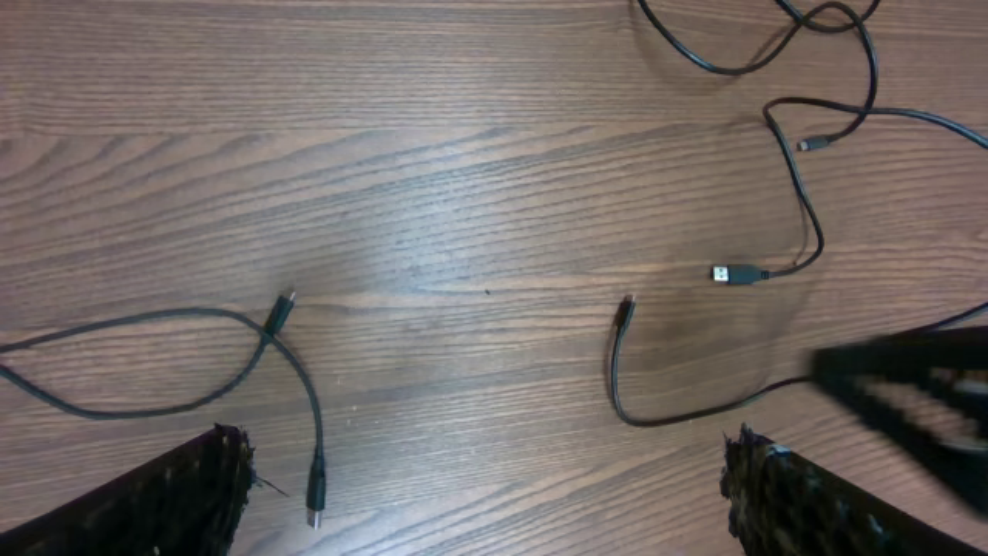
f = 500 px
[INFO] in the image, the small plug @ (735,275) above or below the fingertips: above
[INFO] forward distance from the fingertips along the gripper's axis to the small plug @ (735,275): 33.6 cm
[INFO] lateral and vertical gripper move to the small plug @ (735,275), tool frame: 21.6 cm right and 12.4 cm down
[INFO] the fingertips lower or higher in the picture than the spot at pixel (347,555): higher
